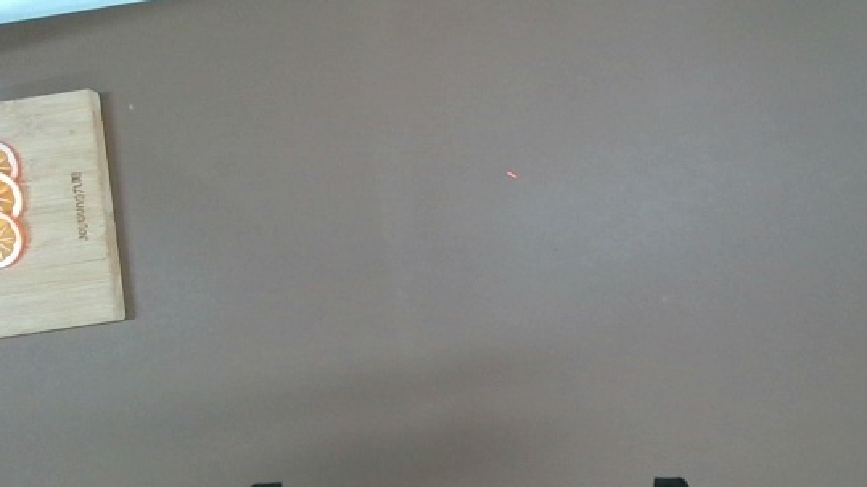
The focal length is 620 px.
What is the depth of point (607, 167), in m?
0.621
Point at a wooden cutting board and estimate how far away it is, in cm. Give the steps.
Pixel: (63, 285)
Edges: (33, 99), (60, 329)
Size in pixels = sqrt((60 - 33)**2 + (329 - 99)**2) = 232 px
True size ~ 23.6 cm
Depth = focal length * true size / size in pixels = 620 * 23.6 / 232 = 63.1 cm
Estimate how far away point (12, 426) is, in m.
0.637
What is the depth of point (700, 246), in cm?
61.6
